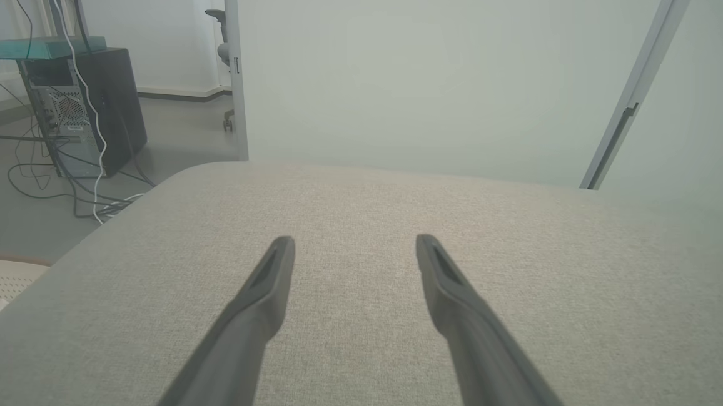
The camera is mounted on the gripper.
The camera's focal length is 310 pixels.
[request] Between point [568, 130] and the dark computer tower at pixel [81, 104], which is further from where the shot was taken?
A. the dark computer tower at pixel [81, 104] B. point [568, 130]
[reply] A.
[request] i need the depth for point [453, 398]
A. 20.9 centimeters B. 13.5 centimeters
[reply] A.
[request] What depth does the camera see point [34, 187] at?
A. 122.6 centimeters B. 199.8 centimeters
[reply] A.
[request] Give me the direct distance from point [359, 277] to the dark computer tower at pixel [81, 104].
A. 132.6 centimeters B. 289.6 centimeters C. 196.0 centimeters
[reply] A.
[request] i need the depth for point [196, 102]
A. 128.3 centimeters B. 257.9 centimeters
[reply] B.
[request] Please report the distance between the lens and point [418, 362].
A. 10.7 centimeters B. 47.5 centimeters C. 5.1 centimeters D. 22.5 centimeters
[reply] D.
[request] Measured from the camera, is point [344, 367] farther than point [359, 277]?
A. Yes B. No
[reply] B.
